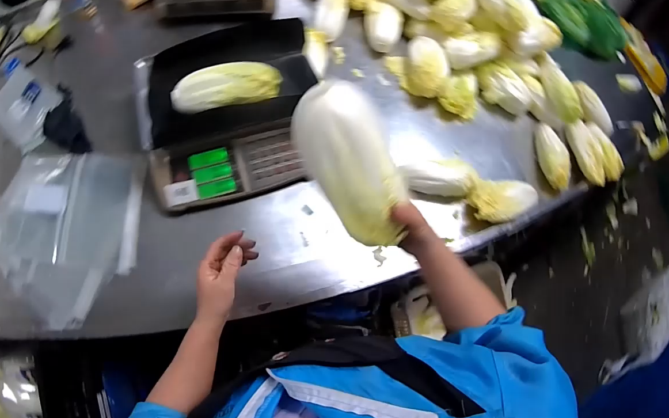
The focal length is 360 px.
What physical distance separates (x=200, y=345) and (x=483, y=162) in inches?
29.96

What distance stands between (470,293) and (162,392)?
40.2 centimetres

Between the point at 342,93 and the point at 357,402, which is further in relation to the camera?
the point at 342,93

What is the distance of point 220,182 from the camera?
654mm

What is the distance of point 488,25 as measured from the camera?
824mm

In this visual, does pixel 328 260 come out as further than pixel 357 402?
Yes

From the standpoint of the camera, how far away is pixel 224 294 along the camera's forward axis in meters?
0.412

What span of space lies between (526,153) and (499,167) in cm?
13.1

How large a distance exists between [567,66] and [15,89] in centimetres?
194.9

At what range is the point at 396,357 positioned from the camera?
330mm

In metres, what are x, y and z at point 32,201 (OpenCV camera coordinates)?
(-0.659, 0.013, 0.577)

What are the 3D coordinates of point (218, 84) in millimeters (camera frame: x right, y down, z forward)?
(-202, -218, 572)

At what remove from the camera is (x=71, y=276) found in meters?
0.559

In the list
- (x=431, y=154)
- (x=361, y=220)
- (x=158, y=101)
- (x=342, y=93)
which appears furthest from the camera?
(x=431, y=154)

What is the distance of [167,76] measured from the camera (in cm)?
66.6

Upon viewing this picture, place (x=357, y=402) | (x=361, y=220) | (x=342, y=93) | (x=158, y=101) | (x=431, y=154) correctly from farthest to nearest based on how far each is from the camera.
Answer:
(x=431, y=154)
(x=158, y=101)
(x=361, y=220)
(x=342, y=93)
(x=357, y=402)

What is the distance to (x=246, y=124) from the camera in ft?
2.214

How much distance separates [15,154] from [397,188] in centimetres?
89.3

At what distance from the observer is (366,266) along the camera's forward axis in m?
0.690

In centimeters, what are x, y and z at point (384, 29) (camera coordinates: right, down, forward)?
(15.2, -47.0, 85.8)

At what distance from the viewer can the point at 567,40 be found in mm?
1138

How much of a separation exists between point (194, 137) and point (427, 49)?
24.08 inches

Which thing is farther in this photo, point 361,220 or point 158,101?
point 158,101
